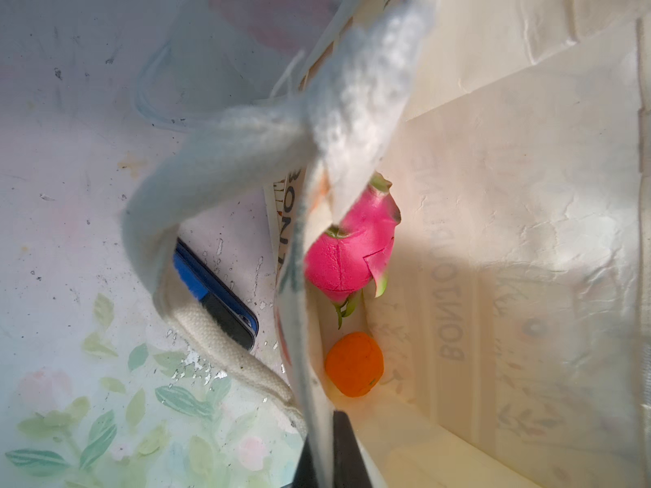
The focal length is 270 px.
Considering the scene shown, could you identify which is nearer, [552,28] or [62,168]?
[552,28]

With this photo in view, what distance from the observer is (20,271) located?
0.804 feet

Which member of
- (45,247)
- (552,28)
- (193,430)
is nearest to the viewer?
(552,28)

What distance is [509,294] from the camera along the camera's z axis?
235 millimetres

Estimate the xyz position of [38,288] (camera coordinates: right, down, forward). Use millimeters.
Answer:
(-259, 37, 249)

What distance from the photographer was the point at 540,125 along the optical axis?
0.611ft

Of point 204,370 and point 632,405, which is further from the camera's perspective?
point 204,370

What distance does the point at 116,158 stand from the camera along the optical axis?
0.265m

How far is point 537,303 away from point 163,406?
371 mm

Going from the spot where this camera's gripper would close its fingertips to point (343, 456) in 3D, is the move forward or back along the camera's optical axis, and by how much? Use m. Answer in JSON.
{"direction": "back", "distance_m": 0.022}

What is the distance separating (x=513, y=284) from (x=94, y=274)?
1.264ft

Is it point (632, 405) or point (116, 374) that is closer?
point (632, 405)

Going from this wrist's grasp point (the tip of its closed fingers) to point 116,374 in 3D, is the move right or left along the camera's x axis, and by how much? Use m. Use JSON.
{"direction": "left", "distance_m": 0.210}

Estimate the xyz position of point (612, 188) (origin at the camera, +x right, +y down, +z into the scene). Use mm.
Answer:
(189, -34, 177)

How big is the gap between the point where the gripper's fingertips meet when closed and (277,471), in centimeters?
32.1

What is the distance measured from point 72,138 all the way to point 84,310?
0.482 feet

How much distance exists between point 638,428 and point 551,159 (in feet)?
0.558

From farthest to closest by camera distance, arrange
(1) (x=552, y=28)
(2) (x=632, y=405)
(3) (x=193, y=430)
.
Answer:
(3) (x=193, y=430) > (2) (x=632, y=405) > (1) (x=552, y=28)

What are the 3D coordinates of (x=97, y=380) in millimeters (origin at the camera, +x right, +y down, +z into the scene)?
(-224, 125, 266)

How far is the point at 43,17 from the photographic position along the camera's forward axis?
244 mm

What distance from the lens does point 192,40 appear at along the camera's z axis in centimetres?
28.0

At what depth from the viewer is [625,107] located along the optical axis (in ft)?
0.503

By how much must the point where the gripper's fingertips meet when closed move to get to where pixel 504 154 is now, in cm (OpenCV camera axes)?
(13.7, -11.9, 11.9)

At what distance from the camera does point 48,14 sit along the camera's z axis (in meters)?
0.245

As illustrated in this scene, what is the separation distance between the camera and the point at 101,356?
26.7cm

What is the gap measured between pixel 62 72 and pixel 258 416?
0.371 m

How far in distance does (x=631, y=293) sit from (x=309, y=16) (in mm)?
376
